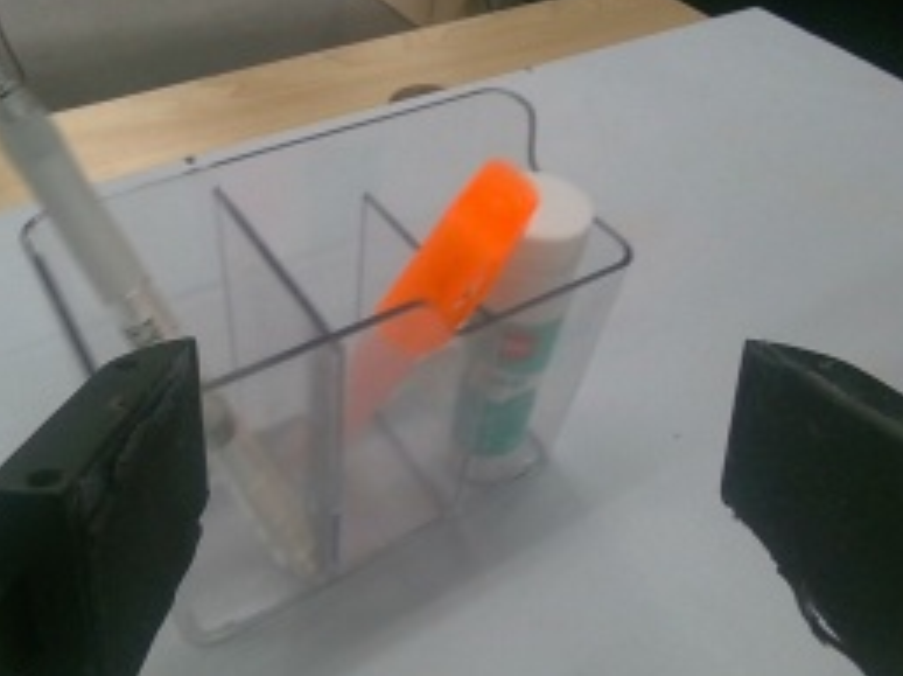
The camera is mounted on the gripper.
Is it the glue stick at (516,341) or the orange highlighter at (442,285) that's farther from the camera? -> The glue stick is deeper.
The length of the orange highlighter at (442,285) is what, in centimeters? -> Roughly 6.2 centimeters at its longest.
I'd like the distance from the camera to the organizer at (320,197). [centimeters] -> Close to 19.6 centimeters.
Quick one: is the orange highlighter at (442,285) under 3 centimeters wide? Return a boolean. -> True
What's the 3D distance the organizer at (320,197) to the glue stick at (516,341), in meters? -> It's about 0.063 meters.
